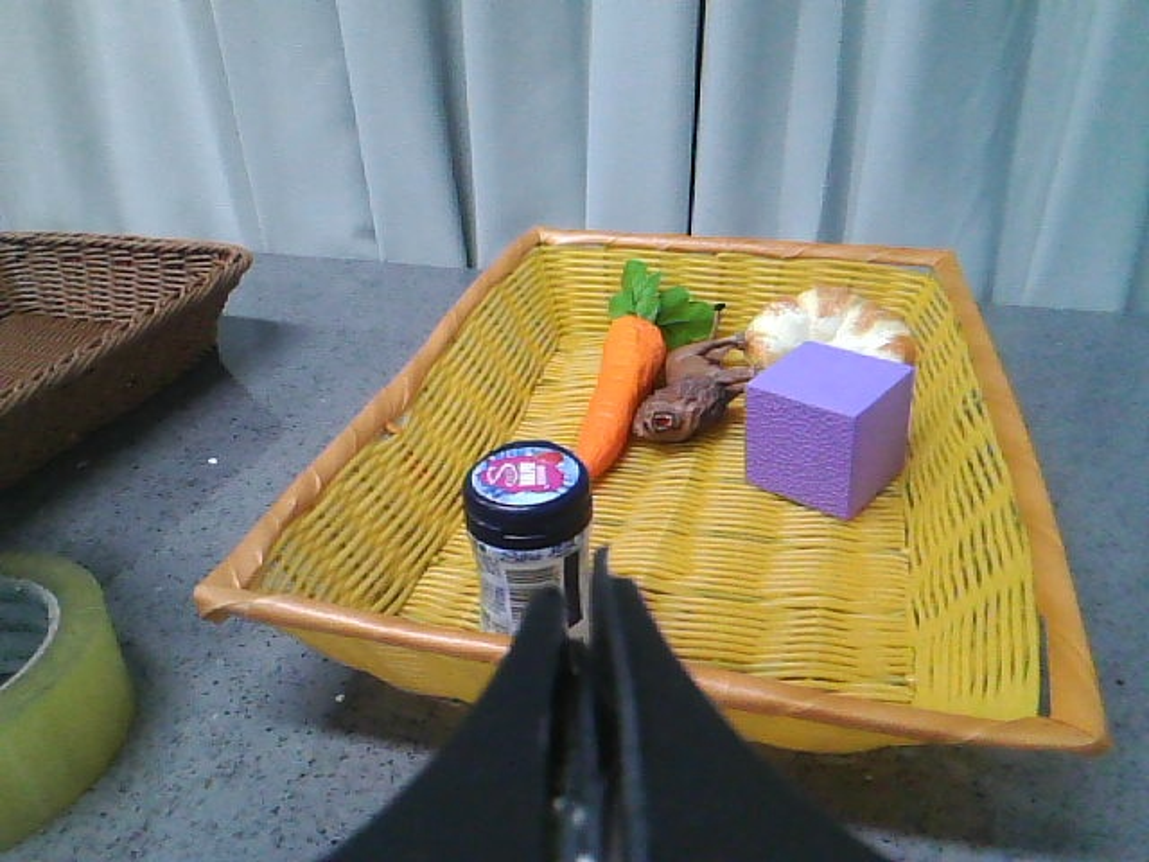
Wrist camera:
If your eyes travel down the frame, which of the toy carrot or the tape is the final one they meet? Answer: The tape.
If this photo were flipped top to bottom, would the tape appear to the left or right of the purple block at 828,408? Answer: Left.
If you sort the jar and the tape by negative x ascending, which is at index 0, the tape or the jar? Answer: The jar.
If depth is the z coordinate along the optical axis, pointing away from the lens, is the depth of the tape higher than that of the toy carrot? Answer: No.
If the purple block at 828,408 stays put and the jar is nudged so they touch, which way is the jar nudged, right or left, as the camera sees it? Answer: Right.
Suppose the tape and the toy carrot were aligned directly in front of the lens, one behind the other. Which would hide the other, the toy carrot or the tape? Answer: The tape.
